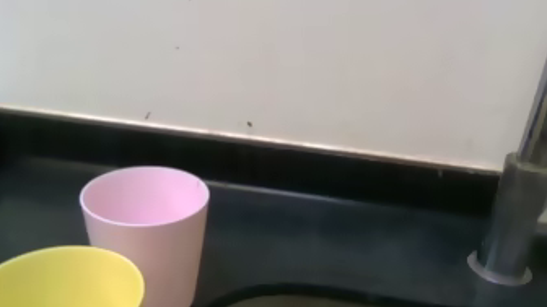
Is the distance from the camera to the spot at <194, 18> smaller than the distance from the camera to the pink cup at <147, 239>? Yes or no? no
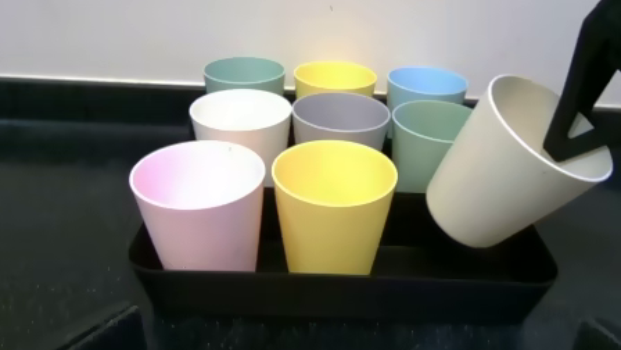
Is the distance from the camera to the spot at <578, 150> smaller than the distance from the camera to the spot at <248, 47>? Yes or no? yes
